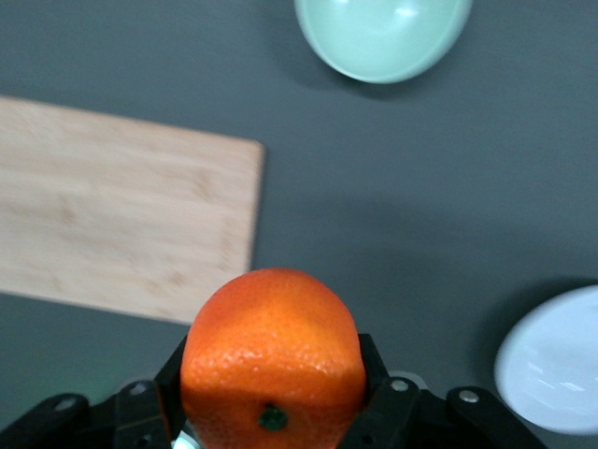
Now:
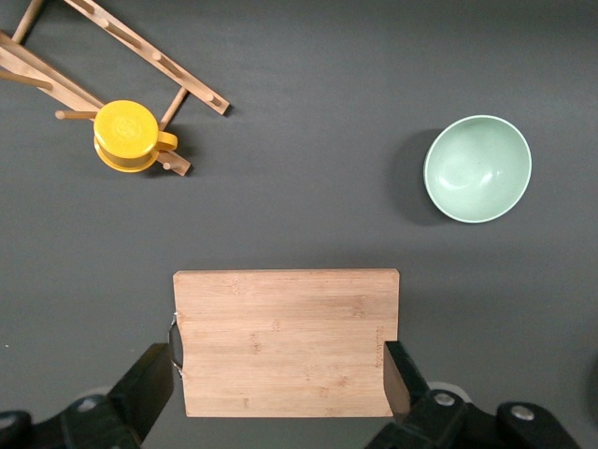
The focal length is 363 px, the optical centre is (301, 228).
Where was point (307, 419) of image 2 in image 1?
[135, 315]
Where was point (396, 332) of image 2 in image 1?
[251, 230]
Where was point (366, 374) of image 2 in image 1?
[206, 275]
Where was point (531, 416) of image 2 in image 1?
on the gripper
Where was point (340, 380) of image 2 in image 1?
[174, 276]
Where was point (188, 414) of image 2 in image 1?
out of view
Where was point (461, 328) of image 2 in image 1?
[336, 240]
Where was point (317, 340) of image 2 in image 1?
[145, 219]
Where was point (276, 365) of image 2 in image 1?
[92, 242]
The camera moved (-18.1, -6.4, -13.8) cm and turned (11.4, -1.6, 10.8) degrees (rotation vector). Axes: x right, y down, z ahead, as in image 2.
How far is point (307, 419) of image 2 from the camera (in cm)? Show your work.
In image 1: (135, 315)
Lens distortion: small
Corrected for the turn = (135, 315) rotated by (-11.4, 1.6, -10.8) degrees = (162, 426)
Disparity in x = 162 - 307 = -145 px
Pixels from centre = 162 - 301 = -139 px
Depth = (focal length × move right - pixels from centre × move ahead) / disparity = (363 × (-18.1) - (-139) × (-13.8)) / (-145) = (-6570.3 - 1918.2) / (-145) = -8488.5 / (-145) = 58.5 cm
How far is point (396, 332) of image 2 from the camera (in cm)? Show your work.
In image 1: (251, 230)
Lens distortion: small
Corrected for the turn = (251, 230) rotated by (-11.4, 1.6, -10.8) degrees = (268, 311)
Disparity in x = 268 - 396 = -128 px
Pixels from centre = 268 - 301 = -33 px
Depth = (focal length × move right - pixels from centre × move ahead) / disparity = (363 × (-18.1) - (-33) × (-13.8)) / (-128) = (-6570.3 - 455.4) / (-128) = -7025.7 / (-128) = 54.9 cm
